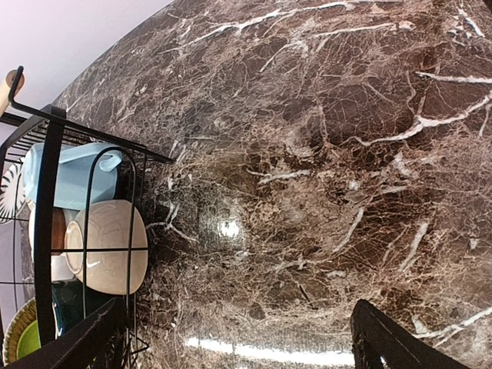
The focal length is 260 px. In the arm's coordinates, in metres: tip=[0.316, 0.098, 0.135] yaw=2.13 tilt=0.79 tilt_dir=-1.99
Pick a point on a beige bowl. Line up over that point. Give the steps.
Beige bowl: pixel (110, 215)
Going straight down, the gripper lands at: (316, 272)
Offset right in the image ≈ -0.189 m
Offset up in the image ≈ 0.050 m
Image right, in the arm's axes = (cos(yaw), sin(yaw)) = (cos(2.13), sin(2.13)) = (-0.531, 0.848)
Image up, in the arm's axes = (-sin(yaw), cos(yaw)) = (-0.848, -0.531)
Move = offset right × image right + offset up × image up = -0.189 × (-0.531, 0.848) + 0.050 × (-0.848, -0.531) = (0.058, -0.187) m
Target = tip + move = (0.316, 0.098) + (0.058, -0.187) = (0.374, -0.089) m
Distance to move = √(0.058² + (-0.187)²) = 0.196 m
Lined up already (within 0.02 m)? 0.196 ≥ 0.02, so no
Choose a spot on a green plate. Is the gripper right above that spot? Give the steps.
Green plate: pixel (31, 334)
Going straight down, the gripper lands at: (316, 272)
Offset right in the image ≈ -0.328 m
Offset up in the image ≈ -0.118 m
Image right, in the arm's axes = (cos(yaw), sin(yaw)) = (cos(2.13), sin(2.13)) = (-0.531, 0.848)
Image up, in the arm's axes = (-sin(yaw), cos(yaw)) = (-0.848, -0.531)
Move = offset right × image right + offset up × image up = -0.328 × (-0.531, 0.848) + (-0.118) × (-0.848, -0.531) = (0.274, -0.215) m
Target = tip + move = (0.316, 0.098) + (0.274, -0.215) = (0.590, -0.117) m
Distance to move = √(0.274² + (-0.215)²) = 0.348 m
Lined up (within 0.02 m)? 0.348 ≥ 0.02, so no
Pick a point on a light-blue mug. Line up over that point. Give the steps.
Light-blue mug: pixel (75, 161)
Going straight down, the gripper lands at: (316, 272)
Offset right in the image ≈ -0.237 m
Offset up in the image ≈ 0.111 m
Image right, in the arm's axes = (cos(yaw), sin(yaw)) = (cos(2.13), sin(2.13)) = (-0.531, 0.848)
Image up, in the arm's axes = (-sin(yaw), cos(yaw)) = (-0.848, -0.531)
Move = offset right × image right + offset up × image up = -0.237 × (-0.531, 0.848) + 0.111 × (-0.848, -0.531) = (0.032, -0.260) m
Target = tip + move = (0.316, 0.098) + (0.032, -0.260) = (0.348, -0.162) m
Distance to move = √(0.032² + (-0.260)²) = 0.262 m
Lined up already (within 0.02 m)? 0.262 ≥ 0.02, so no
